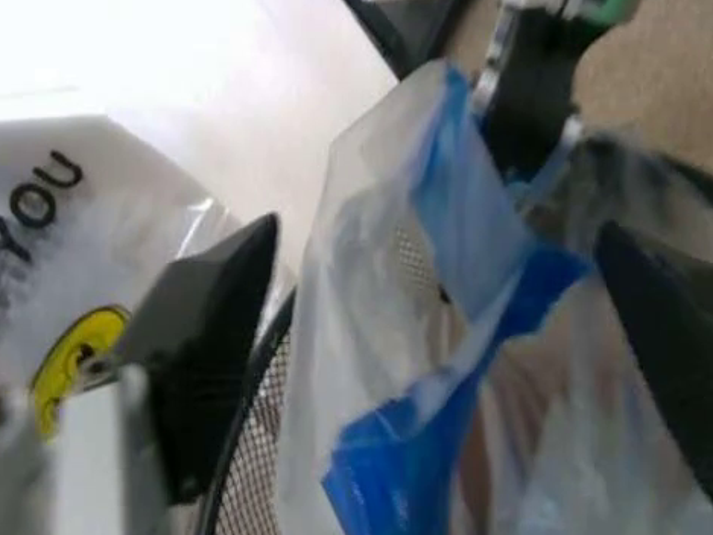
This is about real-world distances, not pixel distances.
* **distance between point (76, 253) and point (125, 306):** 49 mm.
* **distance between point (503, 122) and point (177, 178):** 339 mm.
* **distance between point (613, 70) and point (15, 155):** 675 mm.
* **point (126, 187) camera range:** 422 mm.
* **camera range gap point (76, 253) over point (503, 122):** 238 mm.
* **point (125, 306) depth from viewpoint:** 433 mm.
